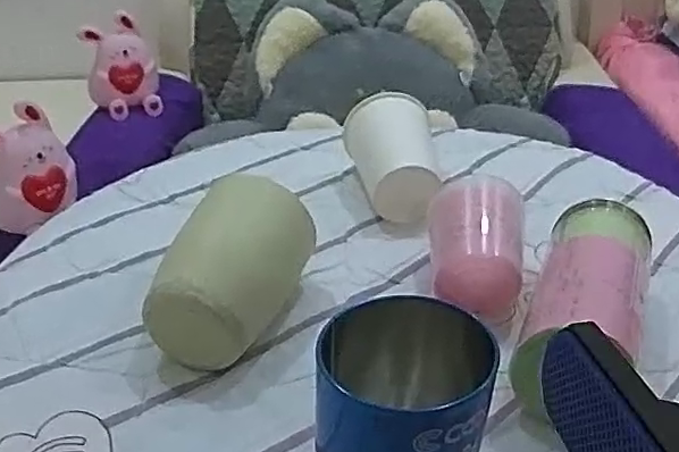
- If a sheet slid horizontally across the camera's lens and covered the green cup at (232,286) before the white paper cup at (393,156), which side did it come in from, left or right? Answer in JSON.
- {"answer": "left"}
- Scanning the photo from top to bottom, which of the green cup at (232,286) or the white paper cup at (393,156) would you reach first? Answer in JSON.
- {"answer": "the white paper cup"}
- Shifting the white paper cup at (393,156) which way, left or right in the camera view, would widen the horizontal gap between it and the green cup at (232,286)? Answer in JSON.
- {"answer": "right"}
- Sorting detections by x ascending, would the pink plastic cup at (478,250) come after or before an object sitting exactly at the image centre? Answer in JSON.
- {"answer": "after"}
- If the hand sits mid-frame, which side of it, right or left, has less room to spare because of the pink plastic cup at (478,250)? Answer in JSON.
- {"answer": "right"}
